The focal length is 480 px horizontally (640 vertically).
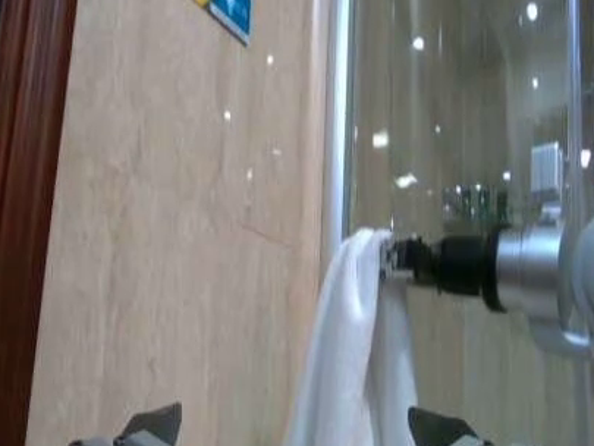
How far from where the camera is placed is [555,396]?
0.642m

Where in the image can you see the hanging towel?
[355,357]

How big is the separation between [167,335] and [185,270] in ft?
0.216

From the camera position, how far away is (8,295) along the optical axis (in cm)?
40.8

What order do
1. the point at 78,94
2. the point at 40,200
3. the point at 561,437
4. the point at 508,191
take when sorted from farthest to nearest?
the point at 508,191
the point at 561,437
the point at 78,94
the point at 40,200

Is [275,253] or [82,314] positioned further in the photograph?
[275,253]

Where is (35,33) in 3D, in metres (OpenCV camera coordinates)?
(-0.250, -0.137, 0.453)

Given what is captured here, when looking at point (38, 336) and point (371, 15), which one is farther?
point (371, 15)

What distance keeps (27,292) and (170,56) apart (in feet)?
0.962

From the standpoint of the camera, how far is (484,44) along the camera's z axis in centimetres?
81.8

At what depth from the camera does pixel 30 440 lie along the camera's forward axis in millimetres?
428

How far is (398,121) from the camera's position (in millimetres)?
876

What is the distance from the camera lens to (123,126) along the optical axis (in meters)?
0.543

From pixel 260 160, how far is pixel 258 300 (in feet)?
0.529

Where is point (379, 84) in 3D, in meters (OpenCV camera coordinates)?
(0.156, -0.196, 0.917)

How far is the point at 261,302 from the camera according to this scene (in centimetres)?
71.0

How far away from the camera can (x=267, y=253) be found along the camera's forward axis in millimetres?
733

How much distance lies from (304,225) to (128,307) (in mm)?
363
